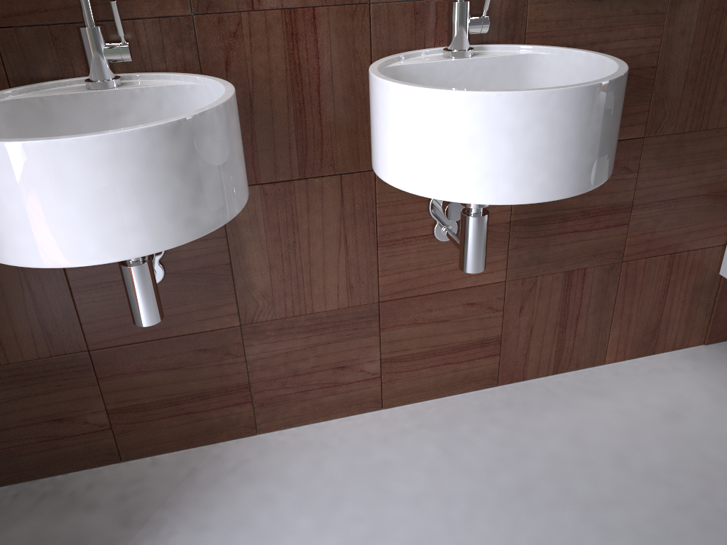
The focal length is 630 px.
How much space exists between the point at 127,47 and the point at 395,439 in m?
1.01

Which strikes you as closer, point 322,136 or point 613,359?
point 322,136

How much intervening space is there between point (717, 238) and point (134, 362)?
1454 millimetres

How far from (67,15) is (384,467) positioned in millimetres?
1087

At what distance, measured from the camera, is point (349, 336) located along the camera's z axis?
1467mm

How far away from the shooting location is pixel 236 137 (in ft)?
3.02

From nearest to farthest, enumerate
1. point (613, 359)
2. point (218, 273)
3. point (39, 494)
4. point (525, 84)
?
point (525, 84) < point (218, 273) < point (39, 494) < point (613, 359)

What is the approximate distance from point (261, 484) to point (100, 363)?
17.2 inches

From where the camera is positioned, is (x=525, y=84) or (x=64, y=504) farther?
(x=64, y=504)

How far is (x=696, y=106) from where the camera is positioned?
1420 millimetres

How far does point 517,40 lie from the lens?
1246mm

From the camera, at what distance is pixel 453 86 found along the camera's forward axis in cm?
117

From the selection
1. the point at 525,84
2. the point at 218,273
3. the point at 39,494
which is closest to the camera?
the point at 525,84

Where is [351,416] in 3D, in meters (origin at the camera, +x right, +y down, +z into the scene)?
(-0.03, 0.36, 1.58)

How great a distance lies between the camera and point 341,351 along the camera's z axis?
58.3 inches

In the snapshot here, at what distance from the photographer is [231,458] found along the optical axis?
1.47 m

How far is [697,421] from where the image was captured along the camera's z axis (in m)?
1.52

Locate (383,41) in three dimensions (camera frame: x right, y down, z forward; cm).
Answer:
(4, -43, 118)

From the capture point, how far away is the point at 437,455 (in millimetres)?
1451

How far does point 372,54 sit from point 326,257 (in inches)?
16.9

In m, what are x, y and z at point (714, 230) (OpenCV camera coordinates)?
(0.89, -0.11, 1.60)

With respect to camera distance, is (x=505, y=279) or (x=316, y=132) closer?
(x=316, y=132)

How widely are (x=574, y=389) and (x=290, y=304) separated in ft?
2.59
